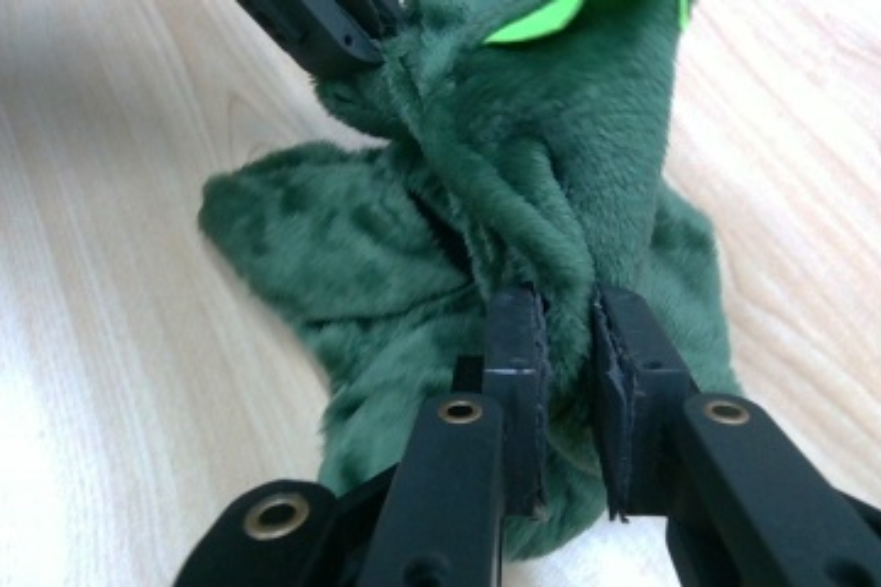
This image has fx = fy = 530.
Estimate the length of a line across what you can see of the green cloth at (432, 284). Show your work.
Actual size ~ 12.6 cm
Edges: (274, 309), (714, 241)
Apparent size = sqrt((714 - 274)**2 + (309 - 241)**2) = 445 px
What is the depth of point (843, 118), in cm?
24.0
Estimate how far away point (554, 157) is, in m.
0.112
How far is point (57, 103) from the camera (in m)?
0.202
